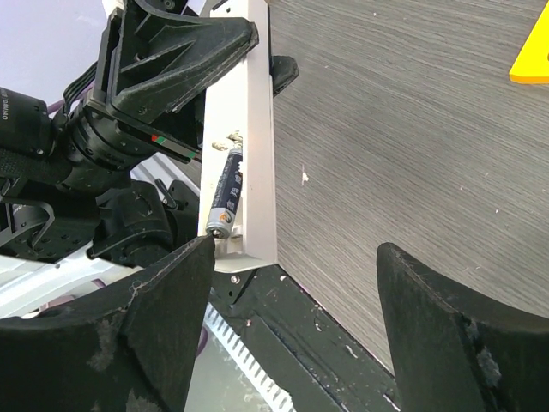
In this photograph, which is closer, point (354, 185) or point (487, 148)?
point (487, 148)

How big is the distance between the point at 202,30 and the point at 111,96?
0.058 metres

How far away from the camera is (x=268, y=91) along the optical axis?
7.30 inches

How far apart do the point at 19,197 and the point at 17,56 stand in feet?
1.195

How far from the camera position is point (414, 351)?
0.097m

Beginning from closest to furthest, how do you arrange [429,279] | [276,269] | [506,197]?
1. [429,279]
2. [506,197]
3. [276,269]

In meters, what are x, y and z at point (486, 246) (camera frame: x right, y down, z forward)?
(0.177, 0.034, 0.295)

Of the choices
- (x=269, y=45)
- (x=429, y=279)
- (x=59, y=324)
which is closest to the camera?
(x=59, y=324)

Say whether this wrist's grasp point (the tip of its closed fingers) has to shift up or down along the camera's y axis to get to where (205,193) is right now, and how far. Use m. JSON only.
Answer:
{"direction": "up", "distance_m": 0.023}

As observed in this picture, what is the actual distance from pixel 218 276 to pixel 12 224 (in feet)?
0.737

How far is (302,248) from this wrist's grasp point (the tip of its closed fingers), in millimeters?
262

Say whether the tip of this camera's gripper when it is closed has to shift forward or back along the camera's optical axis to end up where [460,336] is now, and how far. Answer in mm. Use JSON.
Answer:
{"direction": "back", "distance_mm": 79}

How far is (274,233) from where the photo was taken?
16.2 cm

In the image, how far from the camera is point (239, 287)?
0.445 metres

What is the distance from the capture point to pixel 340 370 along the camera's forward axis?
36.2 cm

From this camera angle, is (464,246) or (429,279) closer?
(429,279)

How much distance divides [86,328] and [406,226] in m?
0.316

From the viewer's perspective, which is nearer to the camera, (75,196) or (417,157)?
(75,196)

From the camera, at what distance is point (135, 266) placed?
16.03 inches

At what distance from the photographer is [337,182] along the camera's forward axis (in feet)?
1.280

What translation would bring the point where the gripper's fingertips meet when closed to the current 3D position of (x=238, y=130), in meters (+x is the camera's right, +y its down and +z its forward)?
(-0.024, -0.052, 0.022)

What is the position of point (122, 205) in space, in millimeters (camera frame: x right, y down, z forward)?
(-152, 0, 385)

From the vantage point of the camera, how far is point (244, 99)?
0.174m

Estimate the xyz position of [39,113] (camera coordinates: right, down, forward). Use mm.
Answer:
(-154, -61, 255)

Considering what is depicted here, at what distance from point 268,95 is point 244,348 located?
0.338 meters

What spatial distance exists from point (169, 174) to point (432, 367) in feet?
1.734

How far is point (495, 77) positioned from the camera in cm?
30.6
